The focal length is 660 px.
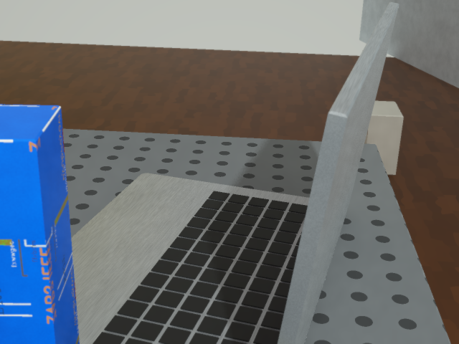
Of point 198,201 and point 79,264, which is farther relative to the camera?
point 198,201

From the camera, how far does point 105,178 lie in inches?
26.57

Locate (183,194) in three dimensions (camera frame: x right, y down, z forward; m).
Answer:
(-0.043, 0.021, 0.618)

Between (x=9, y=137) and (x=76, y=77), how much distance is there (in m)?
3.932

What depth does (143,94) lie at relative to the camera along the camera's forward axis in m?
3.759

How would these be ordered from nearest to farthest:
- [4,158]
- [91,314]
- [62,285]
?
[4,158] < [62,285] < [91,314]

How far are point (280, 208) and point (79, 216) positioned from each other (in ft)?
0.597

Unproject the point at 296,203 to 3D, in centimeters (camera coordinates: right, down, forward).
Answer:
(6.2, 2.9, 60.7)

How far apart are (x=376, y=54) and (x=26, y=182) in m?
0.209

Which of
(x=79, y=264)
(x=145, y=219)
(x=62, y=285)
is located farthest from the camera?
(x=145, y=219)

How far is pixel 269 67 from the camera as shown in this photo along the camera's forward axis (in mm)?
4391

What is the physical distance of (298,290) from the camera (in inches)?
11.87

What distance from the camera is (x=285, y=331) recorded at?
1.024 ft

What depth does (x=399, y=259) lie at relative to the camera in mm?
543

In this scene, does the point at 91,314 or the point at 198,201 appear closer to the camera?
the point at 91,314

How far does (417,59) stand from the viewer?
4.474 m

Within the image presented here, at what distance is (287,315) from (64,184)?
0.399ft

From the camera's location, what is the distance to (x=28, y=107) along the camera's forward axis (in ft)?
0.963

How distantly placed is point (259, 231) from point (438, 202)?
2.147 metres

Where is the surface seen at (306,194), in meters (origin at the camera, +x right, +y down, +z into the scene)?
(0.076, 0.022, 0.653)

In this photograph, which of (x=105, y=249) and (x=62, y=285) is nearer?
(x=62, y=285)

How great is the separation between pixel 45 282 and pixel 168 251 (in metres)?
0.238

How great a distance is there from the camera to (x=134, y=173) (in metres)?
0.690
